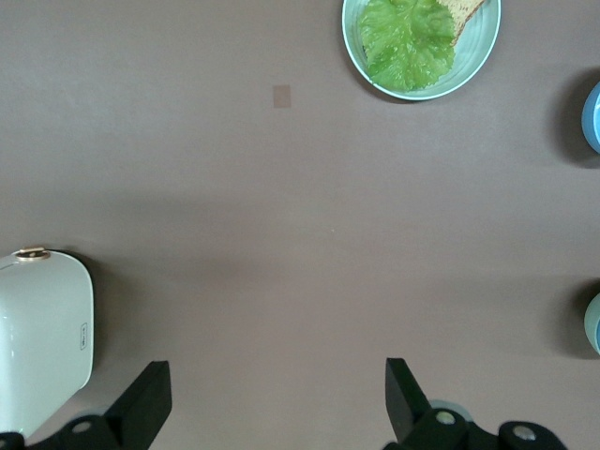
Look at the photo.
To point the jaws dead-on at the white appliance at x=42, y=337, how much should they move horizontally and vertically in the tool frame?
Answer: 32.5 cm left and 10.4 cm down.
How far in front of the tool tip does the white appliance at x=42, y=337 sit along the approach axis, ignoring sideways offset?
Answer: 29.0 cm.
